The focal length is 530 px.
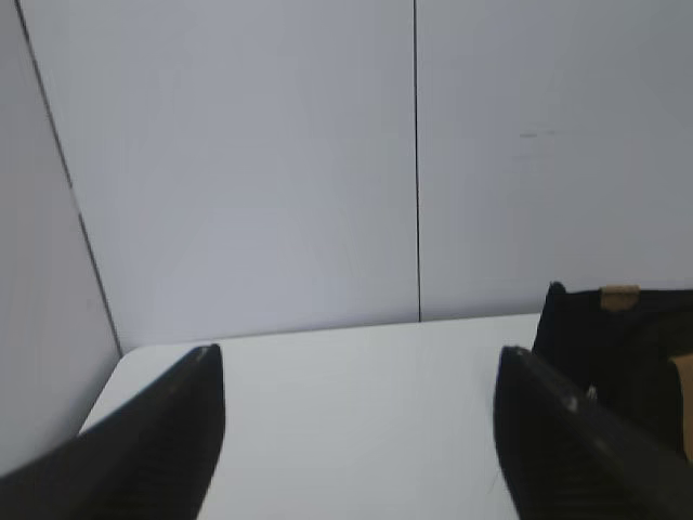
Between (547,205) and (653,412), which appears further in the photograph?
(547,205)

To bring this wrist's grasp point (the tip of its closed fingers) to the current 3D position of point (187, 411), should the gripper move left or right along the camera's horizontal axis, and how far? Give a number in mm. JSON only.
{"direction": "left", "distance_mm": 31}

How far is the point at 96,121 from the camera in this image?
574 millimetres

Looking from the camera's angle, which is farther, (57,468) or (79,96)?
(79,96)

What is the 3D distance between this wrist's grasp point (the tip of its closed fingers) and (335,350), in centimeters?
54.5

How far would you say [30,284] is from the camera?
524mm

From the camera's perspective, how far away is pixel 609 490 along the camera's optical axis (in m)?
0.07

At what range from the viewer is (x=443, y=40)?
546mm

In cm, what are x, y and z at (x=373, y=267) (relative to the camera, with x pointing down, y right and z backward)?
(3.0, 3.2, -65.1)

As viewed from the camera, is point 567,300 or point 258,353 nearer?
point 567,300

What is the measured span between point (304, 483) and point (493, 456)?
0.573 ft

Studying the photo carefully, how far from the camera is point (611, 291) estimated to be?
346 mm

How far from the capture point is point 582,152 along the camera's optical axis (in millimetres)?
597

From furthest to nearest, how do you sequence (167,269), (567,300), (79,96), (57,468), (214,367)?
(167,269), (79,96), (567,300), (214,367), (57,468)

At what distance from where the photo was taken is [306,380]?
60.9 centimetres

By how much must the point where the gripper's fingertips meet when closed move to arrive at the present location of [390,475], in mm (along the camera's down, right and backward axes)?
(179, 37, -364)

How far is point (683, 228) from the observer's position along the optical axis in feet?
2.09

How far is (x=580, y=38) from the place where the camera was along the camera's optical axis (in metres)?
0.55

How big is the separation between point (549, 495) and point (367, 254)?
0.55m

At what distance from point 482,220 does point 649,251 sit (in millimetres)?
209

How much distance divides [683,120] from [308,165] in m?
0.41

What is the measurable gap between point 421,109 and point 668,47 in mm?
258

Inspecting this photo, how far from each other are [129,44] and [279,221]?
0.24 meters

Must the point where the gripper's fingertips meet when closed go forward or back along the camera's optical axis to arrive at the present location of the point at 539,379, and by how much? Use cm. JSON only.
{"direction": "back", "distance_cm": 2.1}

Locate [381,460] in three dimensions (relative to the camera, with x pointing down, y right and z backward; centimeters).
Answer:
(20.4, 3.3, -49.9)

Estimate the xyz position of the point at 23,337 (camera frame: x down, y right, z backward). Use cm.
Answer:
(9.0, -30.7, -51.1)

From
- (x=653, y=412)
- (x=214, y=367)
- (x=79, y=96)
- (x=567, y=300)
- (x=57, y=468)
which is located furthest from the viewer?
(x=79, y=96)
